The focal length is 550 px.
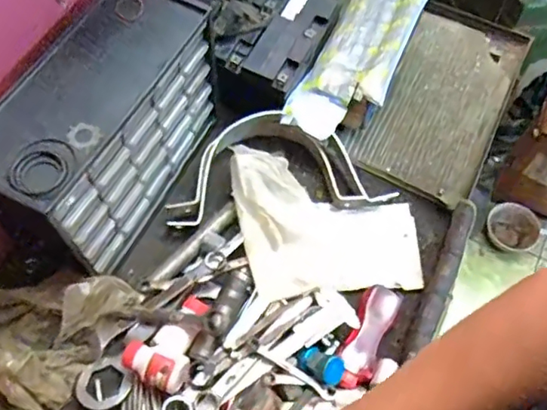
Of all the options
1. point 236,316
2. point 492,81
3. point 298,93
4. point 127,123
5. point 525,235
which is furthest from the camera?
point 525,235

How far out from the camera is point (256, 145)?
2.527 feet

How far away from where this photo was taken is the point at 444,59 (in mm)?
893

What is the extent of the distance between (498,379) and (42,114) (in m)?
0.48

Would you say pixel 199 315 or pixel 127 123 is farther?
pixel 199 315

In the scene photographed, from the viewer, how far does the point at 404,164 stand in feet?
2.57

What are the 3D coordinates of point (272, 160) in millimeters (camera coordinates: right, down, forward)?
(-1, -59, 728)

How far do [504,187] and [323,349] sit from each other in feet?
4.02

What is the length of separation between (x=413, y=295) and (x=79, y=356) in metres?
0.41

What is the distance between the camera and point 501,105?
844 millimetres

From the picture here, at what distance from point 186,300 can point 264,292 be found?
91 mm

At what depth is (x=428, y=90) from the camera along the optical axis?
2.779ft

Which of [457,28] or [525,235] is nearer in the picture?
[457,28]

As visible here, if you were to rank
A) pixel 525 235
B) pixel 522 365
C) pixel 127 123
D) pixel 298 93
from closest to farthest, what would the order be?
pixel 522 365
pixel 127 123
pixel 298 93
pixel 525 235

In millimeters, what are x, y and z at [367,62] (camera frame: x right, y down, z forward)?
(132, -201, 780)

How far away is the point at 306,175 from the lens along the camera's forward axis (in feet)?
2.54

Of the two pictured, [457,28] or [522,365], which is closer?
[522,365]

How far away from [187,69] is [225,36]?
127mm

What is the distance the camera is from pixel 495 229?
1.55m

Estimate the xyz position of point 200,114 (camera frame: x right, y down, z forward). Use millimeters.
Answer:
(-97, -121, 736)

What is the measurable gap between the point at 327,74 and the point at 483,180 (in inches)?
41.89

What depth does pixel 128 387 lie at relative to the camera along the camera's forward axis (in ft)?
2.03

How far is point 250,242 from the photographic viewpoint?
0.68 m
